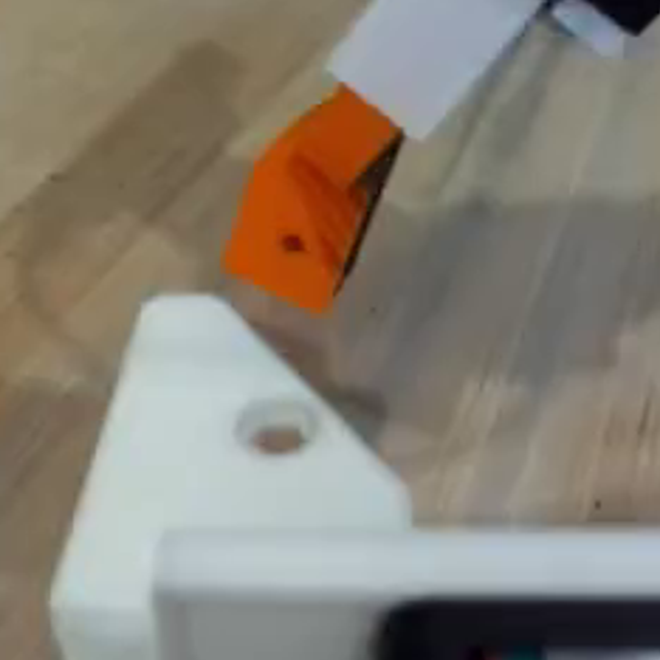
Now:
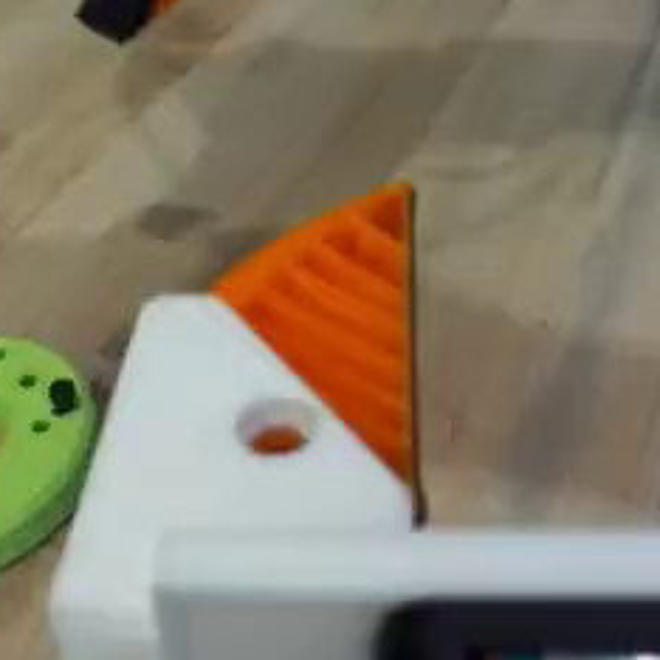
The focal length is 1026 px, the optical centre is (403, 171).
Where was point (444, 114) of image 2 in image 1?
[299, 82]
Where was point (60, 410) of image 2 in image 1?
out of view
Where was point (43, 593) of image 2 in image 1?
out of view
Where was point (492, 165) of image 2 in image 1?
hidden
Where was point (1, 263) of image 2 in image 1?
out of view
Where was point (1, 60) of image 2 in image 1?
out of view
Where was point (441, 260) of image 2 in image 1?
hidden
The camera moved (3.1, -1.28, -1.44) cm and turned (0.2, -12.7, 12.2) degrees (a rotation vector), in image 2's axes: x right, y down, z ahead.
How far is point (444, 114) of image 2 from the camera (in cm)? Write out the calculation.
In image 1: (299, 82)
Lens distortion: small
Corrected for the turn = (299, 82) rotated by (-0.2, 12.7, -12.2) degrees = (509, 85)
Disparity in x = 509 - 444 = 65 px
Pixels from centre = 509 - 403 = 106 px
Depth = (focal length * move right - pixels from centre * move ahead) / disparity = (1026 * 3.1 - 106 * (-1.44)) / 65 = (3180.6 - (-152.64)) / 65 = 3333.24 / 65 = 51.3 cm
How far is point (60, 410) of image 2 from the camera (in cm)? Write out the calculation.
In image 1: out of view, so can't triangulate
Estimated depth ~ 34.8 cm
